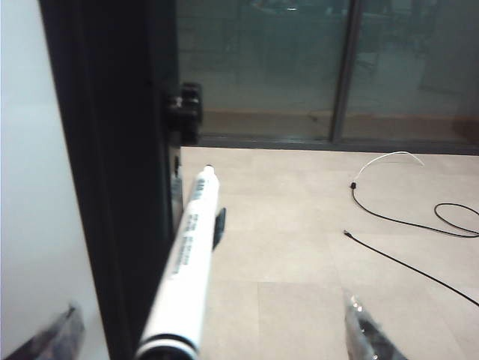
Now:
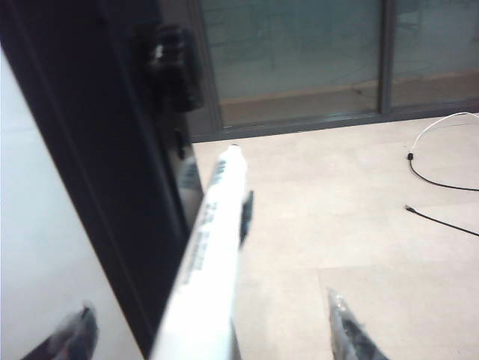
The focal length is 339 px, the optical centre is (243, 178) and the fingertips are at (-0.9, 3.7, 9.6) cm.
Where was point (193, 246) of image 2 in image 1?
[179, 246]
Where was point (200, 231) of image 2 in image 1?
[186, 236]
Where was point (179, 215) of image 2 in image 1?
[169, 221]
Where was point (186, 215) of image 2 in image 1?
[174, 222]
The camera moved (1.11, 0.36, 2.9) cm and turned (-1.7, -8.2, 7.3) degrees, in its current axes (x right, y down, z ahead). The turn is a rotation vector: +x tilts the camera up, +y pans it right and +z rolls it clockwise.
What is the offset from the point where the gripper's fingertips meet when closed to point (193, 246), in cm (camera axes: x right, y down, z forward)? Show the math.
Match in image 1: (179, 246)
Lens distortion: small
With the camera's turn undone = (179, 246) rotated by (1.7, 8.2, -7.3) degrees = (237, 239)
Disparity in x = 237 - 193 = 44 px
Pixels from centre = 237 - 243 = -6 px
Depth = (focal length × move right - pixels from centre × move ahead) / disparity = (339 × 1.11 - (-6) × 2.9) / 44 = (376.29 - (-17.4)) / 44 = 393.69 / 44 = 8.9 cm
Right of the camera = (x - centre x) × depth / focal length = (193 - 243) × 8.9 / 339 = -1.3 cm
Down from the camera = (y - centre y) × depth / focal length = (246 - 178) × 8.9 / 339 = 1.8 cm
From the fingertips = (right, down, depth) - fingertips = (-1.3, 1.8, 8.9) - (-0.9, 3.7, 9.6) = (-0.4, -1.9, -0.7) cm
Between the fingers? no
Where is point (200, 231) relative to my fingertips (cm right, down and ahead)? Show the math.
Match in image 1: (186, 236)
Lens distortion: small
With the camera's turn undone = (186, 236) rotated by (1.7, 8.2, -7.3) degrees = (242, 229)
Disparity in x = 242 - 200 = 42 px
Pixels from centre = 242 - 243 = -1 px
Depth = (focal length × move right - pixels from centre × move ahead) / disparity = (339 × 1.11 - (-1) × 2.9) / 42 = (376.29 - (-2.9)) / 42 = 379.19 / 42 = 9.0 cm
Right of the camera = (x - centre x) × depth / focal length = (200 - 243) × 9.0 / 339 = -1.1 cm
Down from the camera = (y - centre y) × depth / focal length = (231 - 178) × 9.0 / 339 = 1.4 cm
From the fingertips = (right, down, depth) - fingertips = (-1.1, 1.4, 9.0) - (-0.9, 3.7, 9.6) = (-0.2, -2.3, -0.6) cm
Between the fingers? no
